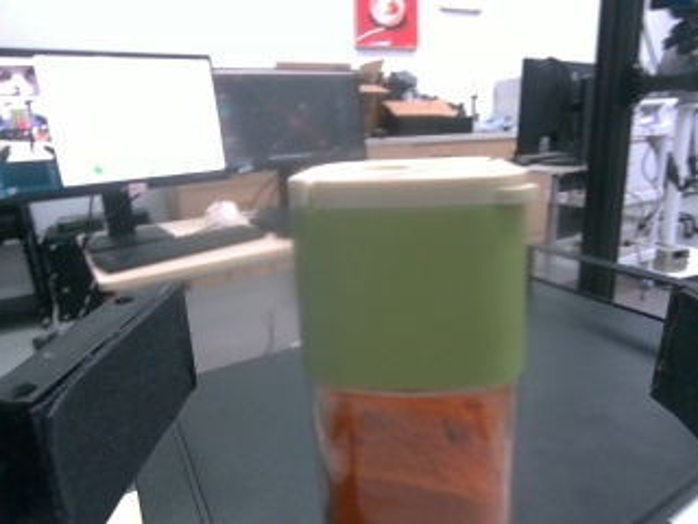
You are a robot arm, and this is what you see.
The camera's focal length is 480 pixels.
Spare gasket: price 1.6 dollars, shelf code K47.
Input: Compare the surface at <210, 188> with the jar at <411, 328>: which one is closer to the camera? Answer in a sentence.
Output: The jar at <411, 328> is closer to the camera.
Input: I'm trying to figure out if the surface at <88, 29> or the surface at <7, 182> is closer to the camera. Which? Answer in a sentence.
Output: The surface at <7, 182> is in front.
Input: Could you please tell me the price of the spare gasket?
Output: 1.6 dollars
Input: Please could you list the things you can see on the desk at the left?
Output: There are monitors, a black keyboard and a crumpled white item on the desk.
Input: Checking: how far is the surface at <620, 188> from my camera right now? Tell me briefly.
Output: 1.28 m.
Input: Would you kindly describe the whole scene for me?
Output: A clear container with a green sleeve and a cream lid stands in front of the camera, with something reddish-brown visible through its lower part. Black gripper fingers show at both sides, above a dark grey surface. Behind it is a workspace with screens, a keyboard and some equipment.
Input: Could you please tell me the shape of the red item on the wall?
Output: The red item on the wall looks rectangular.
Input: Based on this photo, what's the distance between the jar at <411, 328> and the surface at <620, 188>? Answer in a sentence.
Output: The distance is about 1.41 m.
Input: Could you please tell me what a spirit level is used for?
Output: A spirit level is used to check whether a surface is perfectly horizontal or vertical.
